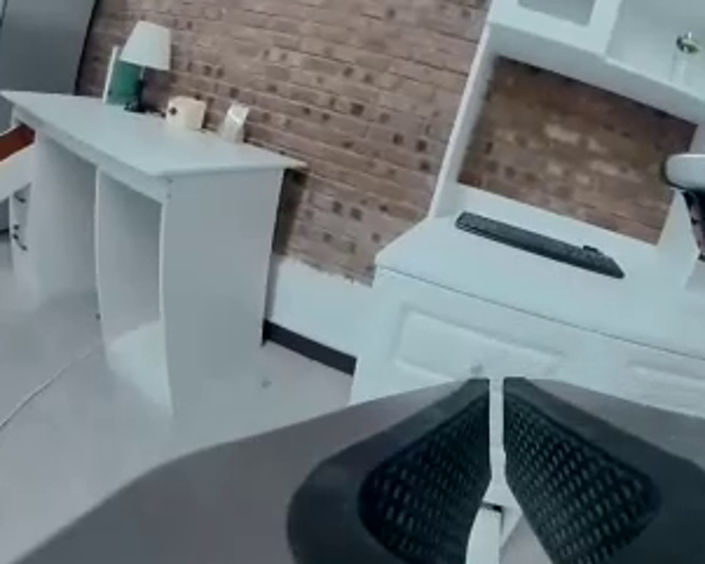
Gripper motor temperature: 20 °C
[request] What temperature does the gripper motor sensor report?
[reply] The gripper motor is at 20 °C.
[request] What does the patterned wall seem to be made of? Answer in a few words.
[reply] Reddish-brown brick
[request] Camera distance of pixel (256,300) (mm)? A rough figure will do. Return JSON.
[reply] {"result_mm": 1414}
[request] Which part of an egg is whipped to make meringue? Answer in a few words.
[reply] The egg white
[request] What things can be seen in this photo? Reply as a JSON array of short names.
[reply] ["white desk", "table lamp", "keyboard", "white cabinet with shelves", "patterned wall", "floor", "black gripper fingers"]
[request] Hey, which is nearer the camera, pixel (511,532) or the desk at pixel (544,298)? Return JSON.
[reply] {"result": "desk at pixel (544,298)"}
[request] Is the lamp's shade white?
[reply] Yes, the lamp has a white shade.
